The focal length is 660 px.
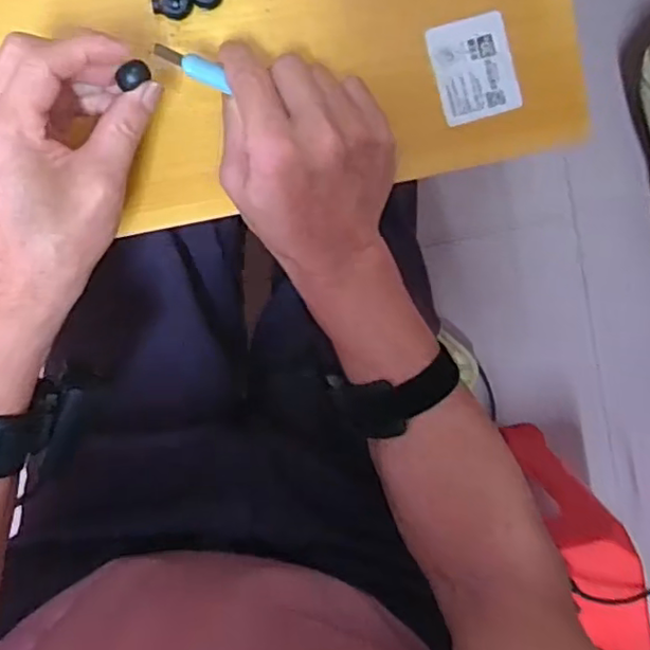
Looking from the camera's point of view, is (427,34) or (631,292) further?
(631,292)

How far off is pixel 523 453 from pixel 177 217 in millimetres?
615

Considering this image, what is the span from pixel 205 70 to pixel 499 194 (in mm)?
614

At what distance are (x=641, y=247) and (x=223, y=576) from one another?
742 millimetres

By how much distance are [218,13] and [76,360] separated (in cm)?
26.1

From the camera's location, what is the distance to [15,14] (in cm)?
34.6

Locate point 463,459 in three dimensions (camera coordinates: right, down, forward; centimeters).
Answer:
(7.7, 7.5, 38.5)

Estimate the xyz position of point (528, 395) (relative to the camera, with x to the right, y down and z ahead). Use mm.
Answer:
(277, 94, 934)

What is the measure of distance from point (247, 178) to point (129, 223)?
0.275 feet

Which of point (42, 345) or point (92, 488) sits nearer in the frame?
point (42, 345)

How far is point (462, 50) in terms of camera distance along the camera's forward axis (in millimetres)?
392

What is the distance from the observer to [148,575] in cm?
38.3

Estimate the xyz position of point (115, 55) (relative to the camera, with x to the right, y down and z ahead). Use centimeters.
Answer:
(-9.9, -12.8, 29.9)

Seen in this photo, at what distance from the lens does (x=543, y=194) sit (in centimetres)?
87.7

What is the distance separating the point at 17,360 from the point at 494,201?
2.277 ft

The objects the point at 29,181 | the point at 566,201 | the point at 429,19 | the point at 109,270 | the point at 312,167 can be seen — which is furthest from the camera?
the point at 566,201

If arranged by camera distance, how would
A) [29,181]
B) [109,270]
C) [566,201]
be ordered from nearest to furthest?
[29,181]
[109,270]
[566,201]

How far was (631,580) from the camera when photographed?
2.188 feet

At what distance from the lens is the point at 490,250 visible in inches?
35.41

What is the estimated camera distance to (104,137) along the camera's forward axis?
12.40 inches

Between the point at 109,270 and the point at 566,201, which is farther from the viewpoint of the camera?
the point at 566,201

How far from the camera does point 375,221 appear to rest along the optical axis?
15.03 inches

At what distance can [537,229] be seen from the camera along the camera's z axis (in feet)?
2.923
